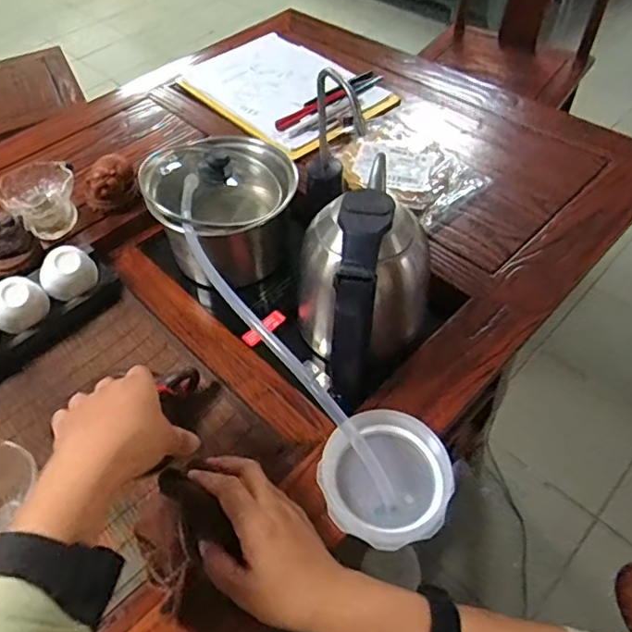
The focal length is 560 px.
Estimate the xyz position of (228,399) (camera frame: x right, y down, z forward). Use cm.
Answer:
(-9.1, 8.4, 58.2)

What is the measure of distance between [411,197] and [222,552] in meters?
0.47

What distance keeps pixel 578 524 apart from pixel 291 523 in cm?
104.9

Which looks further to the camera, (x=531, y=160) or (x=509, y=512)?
(x=509, y=512)

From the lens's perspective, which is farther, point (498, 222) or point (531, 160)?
point (531, 160)

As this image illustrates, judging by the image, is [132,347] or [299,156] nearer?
[132,347]

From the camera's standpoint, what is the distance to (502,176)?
771 mm

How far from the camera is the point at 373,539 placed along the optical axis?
476 millimetres

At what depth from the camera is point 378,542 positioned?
47.5cm

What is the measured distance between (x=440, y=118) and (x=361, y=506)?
0.61m

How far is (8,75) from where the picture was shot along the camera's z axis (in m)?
1.61

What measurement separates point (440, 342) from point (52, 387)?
423 mm

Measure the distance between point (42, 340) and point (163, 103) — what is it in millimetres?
469

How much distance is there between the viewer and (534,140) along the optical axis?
2.718ft

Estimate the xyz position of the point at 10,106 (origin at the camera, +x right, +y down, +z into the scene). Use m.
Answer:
(-0.880, -0.603, 1.527)

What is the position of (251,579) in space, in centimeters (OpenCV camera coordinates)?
(-4.6, 18.3, 41.0)

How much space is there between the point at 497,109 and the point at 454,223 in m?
0.30

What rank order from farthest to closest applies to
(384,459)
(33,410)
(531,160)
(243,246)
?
(531,160) > (243,246) > (33,410) > (384,459)

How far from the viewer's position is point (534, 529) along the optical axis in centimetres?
128.6

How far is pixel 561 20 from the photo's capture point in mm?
1485

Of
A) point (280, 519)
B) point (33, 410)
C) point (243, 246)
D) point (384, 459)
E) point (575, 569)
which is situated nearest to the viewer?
point (280, 519)

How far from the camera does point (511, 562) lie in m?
1.19

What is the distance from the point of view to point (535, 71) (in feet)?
5.40
